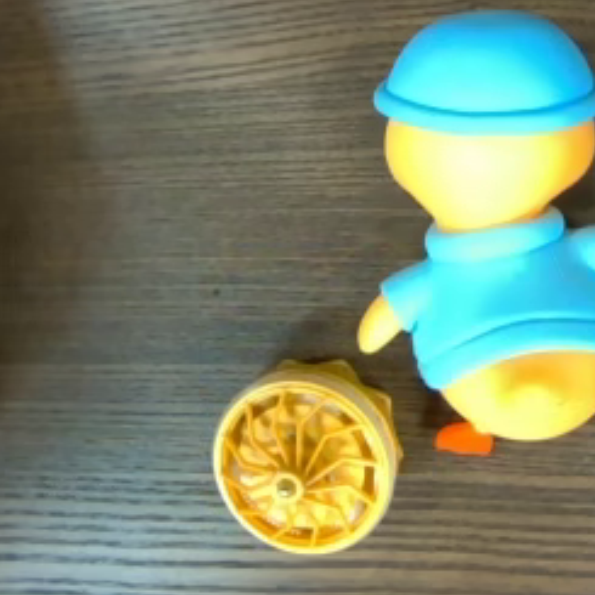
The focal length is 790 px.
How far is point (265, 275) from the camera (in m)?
0.235
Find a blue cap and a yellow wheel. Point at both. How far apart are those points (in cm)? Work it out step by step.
Blue cap: at (491, 76), depth ≈ 17.2 cm
Yellow wheel: at (309, 452), depth ≈ 21.2 cm
Difference across the image ≈ 10.3 cm
Depth difference = 21.2 − 17.2 = 4.0 cm
Straight-line distance = √(difference across the image² + depth difference²) = √(10.3² + 4.0²) = 11.0 cm
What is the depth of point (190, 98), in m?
0.234
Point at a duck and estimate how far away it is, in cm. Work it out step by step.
Position in the image: (513, 302)
Opposite edges: (509, 437), (540, 18)
Span in the image = √((540 − 509)² + (437 − 18)²) = 420 px
True span ≈ 9.5 cm
Distance = focal length × true span / span in the image = 790 × 9.5 / 420 = 17.9 cm
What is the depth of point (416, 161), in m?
0.187
